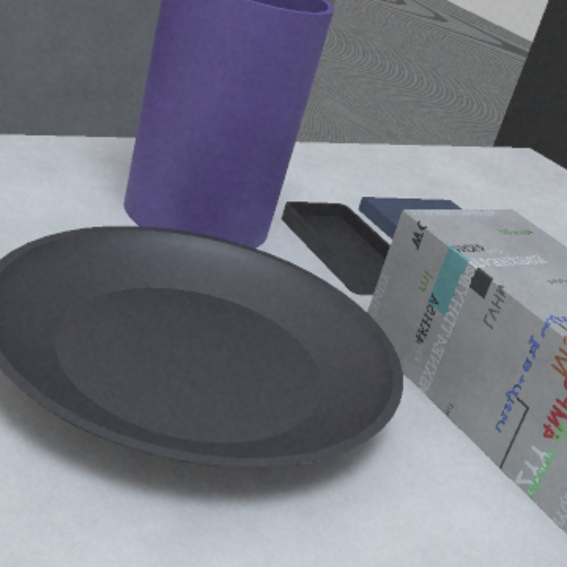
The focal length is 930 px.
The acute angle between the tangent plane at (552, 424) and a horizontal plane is 90°.
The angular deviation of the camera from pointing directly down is 63°.
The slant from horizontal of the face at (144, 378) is 0°.
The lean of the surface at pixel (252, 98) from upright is 1°.
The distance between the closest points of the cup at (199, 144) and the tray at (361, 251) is 0.014 m.
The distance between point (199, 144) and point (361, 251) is 0.128 m.
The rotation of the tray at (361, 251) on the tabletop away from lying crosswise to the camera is 62°.
